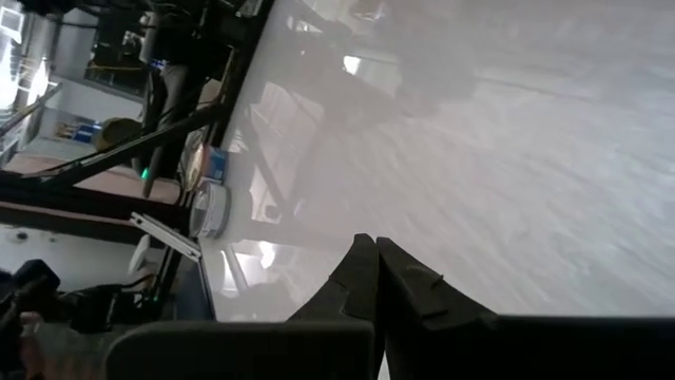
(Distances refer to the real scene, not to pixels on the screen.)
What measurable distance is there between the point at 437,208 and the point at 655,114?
0.106 m

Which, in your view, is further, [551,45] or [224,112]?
[224,112]

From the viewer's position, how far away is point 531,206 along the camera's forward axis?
0.528 ft

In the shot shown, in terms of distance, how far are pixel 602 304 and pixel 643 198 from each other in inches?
1.71

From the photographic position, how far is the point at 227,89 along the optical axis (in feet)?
1.955

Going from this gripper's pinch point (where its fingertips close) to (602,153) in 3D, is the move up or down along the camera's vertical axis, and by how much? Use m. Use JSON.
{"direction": "up", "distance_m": 0.035}

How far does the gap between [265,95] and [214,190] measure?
0.158 metres

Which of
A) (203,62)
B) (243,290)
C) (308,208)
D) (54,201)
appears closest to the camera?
(308,208)

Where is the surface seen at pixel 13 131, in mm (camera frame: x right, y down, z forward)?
(-3015, -553, 3089)

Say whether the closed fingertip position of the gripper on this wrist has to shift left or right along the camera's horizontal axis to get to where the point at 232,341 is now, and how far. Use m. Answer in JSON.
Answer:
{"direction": "left", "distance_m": 0.022}

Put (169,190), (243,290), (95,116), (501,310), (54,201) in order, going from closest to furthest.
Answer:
(501,310) < (243,290) < (54,201) < (169,190) < (95,116)

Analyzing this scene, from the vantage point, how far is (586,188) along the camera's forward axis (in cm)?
14.4

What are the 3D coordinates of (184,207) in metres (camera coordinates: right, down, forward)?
(-0.308, 0.030, 0.660)

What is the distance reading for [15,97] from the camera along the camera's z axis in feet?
10.061

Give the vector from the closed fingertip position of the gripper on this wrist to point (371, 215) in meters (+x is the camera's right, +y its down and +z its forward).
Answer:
(0.011, -0.001, 0.142)

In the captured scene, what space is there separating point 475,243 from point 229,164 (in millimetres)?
462

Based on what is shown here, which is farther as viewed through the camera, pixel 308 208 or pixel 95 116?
pixel 95 116

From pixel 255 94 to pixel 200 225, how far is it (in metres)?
0.216

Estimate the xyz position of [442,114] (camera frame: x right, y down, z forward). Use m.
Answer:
(0.064, -0.049, 0.218)

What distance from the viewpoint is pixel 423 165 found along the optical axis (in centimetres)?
22.1

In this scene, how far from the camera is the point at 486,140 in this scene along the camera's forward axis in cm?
18.8

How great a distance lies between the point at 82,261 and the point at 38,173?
2.792m

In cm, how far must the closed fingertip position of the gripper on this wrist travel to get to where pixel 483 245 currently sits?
9.2

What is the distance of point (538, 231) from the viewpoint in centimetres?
15.6

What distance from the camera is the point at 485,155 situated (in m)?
0.186

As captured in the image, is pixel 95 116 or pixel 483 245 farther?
pixel 95 116

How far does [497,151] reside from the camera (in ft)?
0.596
